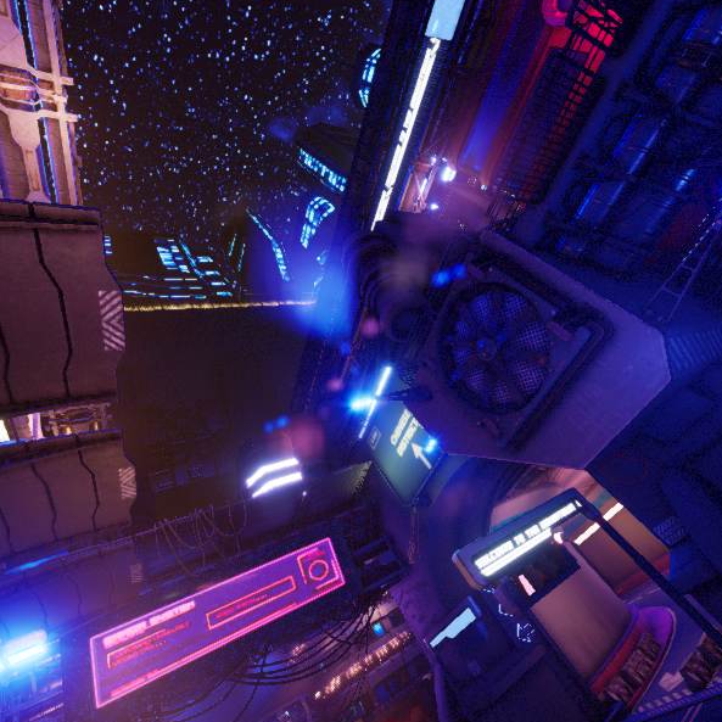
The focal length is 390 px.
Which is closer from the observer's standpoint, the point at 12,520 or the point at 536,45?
the point at 12,520

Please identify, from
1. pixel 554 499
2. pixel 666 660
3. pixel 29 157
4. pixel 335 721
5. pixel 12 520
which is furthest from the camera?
pixel 335 721

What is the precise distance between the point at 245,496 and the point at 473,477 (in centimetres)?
4186

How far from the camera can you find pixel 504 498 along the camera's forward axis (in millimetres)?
25715

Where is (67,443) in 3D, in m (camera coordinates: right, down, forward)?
(-6.33, 1.79, 8.23)

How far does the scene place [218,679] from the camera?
1924 cm

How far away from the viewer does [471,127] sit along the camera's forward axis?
36.3 metres

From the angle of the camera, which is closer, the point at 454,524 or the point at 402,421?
the point at 402,421

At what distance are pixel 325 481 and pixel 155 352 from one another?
2583 inches

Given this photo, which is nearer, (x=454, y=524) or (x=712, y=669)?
(x=712, y=669)

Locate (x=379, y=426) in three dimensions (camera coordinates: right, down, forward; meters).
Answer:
(1.14, 4.21, 24.95)

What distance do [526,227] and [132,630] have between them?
901 inches

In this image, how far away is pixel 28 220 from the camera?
540 cm

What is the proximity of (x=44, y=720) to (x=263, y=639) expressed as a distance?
881 cm

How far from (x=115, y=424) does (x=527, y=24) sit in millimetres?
79958

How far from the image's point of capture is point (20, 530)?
907 cm

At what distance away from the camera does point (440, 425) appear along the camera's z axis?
14.3 meters

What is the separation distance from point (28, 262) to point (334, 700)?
47457 mm

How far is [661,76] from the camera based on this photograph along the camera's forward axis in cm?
933

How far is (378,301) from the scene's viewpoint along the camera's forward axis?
65.4ft

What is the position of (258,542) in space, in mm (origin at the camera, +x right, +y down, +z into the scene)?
(-5822, 10302, 21970)

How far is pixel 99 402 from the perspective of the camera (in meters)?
7.96

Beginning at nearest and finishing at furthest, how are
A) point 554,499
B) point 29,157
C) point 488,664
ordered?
point 554,499 < point 29,157 < point 488,664
